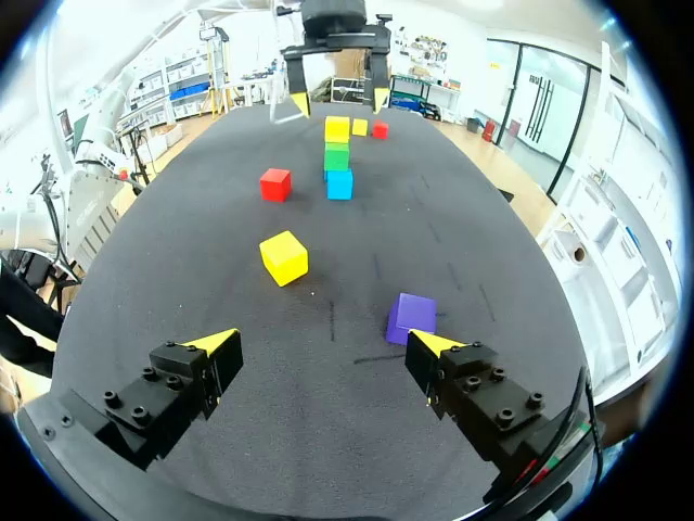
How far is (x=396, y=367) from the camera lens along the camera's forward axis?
0.153 metres

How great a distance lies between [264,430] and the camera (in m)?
0.117

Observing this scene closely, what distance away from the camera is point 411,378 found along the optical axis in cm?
14.7

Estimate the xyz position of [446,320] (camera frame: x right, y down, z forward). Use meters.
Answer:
(0.100, 0.059, 0.179)

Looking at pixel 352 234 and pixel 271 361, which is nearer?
pixel 271 361

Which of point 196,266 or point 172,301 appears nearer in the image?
point 172,301

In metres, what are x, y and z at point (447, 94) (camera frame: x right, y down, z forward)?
(2.091, -2.903, 3.061)

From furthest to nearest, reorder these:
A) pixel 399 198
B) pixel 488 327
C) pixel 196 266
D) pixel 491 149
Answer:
pixel 491 149, pixel 399 198, pixel 196 266, pixel 488 327

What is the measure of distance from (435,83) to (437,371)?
4513mm

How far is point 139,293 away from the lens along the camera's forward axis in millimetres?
177

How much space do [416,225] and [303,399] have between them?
0.722 feet

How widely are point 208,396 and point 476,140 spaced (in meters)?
4.177

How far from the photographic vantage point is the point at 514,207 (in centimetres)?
167.2

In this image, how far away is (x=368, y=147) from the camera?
16.01 inches

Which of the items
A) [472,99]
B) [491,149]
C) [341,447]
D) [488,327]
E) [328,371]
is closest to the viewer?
[341,447]

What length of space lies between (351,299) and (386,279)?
0.128 feet

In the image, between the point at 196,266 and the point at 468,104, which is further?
the point at 468,104

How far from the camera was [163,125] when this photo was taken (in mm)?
3224

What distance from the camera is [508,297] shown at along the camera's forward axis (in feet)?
0.632

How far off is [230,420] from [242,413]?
0.46 inches

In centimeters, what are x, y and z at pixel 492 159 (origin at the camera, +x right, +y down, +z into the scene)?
(222.7, -131.8, 242.3)

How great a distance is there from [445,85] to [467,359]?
180.69 inches

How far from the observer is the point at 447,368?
0.064 metres
